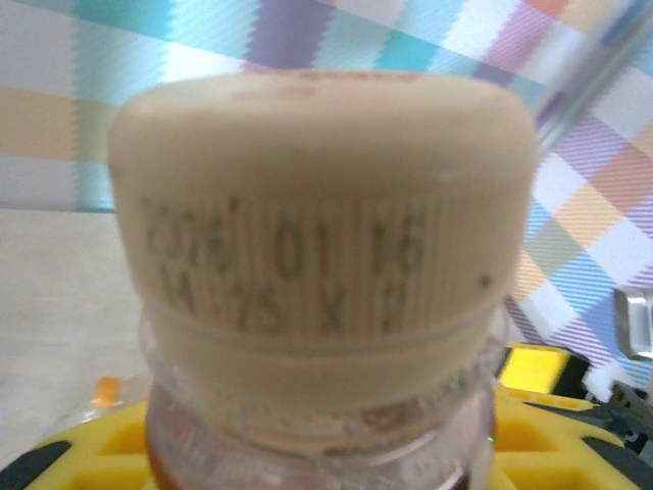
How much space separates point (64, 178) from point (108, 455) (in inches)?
21.78

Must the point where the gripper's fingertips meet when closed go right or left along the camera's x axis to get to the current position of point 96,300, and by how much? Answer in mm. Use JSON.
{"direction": "left", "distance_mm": 265}

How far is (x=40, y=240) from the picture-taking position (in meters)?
0.493

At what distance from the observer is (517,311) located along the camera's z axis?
0.838 meters

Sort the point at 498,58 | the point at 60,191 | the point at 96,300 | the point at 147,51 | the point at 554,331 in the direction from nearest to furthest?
the point at 147,51, the point at 96,300, the point at 60,191, the point at 498,58, the point at 554,331

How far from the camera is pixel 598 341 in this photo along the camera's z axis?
704 mm

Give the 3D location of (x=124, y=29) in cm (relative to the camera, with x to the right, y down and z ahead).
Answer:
(-20.3, -22.5, 41.1)

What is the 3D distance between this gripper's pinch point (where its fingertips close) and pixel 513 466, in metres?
0.045

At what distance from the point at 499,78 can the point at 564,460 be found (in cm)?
70.6

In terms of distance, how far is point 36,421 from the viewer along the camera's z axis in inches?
14.41

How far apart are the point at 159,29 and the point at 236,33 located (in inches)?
3.22

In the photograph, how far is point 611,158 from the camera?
2.273 feet

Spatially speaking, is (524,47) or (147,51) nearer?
(147,51)

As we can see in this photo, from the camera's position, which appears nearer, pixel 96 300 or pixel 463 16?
pixel 96 300

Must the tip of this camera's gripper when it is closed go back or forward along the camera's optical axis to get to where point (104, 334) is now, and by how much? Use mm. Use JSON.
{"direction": "forward", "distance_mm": 353}

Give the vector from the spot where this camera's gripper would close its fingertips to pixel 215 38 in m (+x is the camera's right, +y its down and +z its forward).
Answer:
(-0.119, -0.270, 0.356)

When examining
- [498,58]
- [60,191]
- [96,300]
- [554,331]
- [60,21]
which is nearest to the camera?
[60,21]

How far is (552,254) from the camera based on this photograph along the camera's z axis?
779 millimetres

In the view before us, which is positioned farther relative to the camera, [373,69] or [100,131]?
[373,69]

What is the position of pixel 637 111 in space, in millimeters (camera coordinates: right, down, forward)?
(529, -225, 662)

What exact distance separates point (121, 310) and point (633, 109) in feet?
2.765

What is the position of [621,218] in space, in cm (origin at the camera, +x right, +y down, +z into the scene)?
(51.5, -4.7, 67.8)

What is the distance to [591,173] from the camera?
0.720 m

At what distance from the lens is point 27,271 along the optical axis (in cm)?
45.9

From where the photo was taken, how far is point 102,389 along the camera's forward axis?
1.202 ft

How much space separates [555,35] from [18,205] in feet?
2.658

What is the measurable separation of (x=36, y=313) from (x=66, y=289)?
0.042 metres
